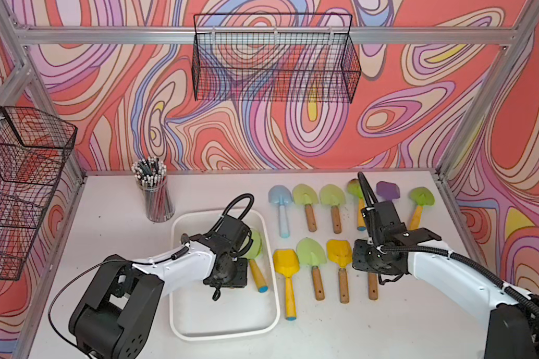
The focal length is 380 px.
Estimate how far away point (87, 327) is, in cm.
51.1
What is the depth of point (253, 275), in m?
0.974
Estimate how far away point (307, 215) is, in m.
1.103
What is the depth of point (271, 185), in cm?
120.6
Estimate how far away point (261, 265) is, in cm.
100.7
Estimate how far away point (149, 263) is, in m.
0.561
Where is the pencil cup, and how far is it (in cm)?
(150, 173), 97.5 cm
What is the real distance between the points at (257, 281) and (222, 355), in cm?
19.1
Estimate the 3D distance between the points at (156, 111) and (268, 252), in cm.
51.7
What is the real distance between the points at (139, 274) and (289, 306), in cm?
47.7
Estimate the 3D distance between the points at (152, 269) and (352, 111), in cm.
80.6
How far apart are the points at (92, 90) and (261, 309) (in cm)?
73.4
